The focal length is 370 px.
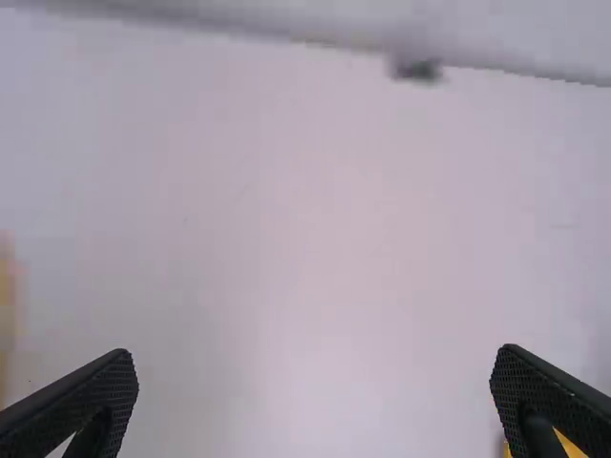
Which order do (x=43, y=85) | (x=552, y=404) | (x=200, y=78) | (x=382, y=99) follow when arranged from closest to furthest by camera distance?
(x=552, y=404), (x=43, y=85), (x=200, y=78), (x=382, y=99)

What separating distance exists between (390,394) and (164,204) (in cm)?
21.6

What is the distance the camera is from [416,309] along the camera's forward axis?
1.009ft

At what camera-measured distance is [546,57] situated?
1.548ft

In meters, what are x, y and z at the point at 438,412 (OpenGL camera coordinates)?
(0.096, -0.139, -0.286)

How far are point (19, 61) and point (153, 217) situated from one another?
0.146m

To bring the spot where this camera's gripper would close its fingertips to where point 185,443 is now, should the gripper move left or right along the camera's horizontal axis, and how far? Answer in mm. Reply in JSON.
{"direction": "left", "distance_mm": 78}

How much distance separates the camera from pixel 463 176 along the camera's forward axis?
0.374 m

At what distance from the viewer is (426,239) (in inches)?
13.12

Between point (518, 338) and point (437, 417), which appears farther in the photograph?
point (518, 338)

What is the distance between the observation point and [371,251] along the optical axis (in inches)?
12.22

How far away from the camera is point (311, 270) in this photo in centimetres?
28.7

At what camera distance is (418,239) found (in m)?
0.331

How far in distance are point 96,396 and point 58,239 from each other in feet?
0.646

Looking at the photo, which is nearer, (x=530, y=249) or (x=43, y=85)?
(x=43, y=85)

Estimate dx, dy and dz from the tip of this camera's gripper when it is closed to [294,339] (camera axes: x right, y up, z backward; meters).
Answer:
(-0.014, -0.042, -0.171)

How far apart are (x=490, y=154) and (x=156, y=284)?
353 mm

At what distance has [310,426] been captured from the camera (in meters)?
0.251

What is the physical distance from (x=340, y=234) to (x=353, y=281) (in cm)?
3.9

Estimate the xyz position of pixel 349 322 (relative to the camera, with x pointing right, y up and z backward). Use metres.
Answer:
(0.028, -0.069, -0.284)

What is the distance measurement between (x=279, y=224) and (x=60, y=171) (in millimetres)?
153

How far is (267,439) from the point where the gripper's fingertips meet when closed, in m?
0.178

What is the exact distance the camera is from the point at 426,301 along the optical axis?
313 mm

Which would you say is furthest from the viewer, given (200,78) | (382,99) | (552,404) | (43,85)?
(382,99)

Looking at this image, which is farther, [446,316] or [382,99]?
[382,99]

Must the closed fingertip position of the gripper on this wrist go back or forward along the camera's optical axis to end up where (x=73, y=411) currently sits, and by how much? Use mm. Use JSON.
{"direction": "back", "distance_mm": 24}

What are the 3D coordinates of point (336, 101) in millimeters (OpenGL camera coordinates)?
(21, 123, -350)
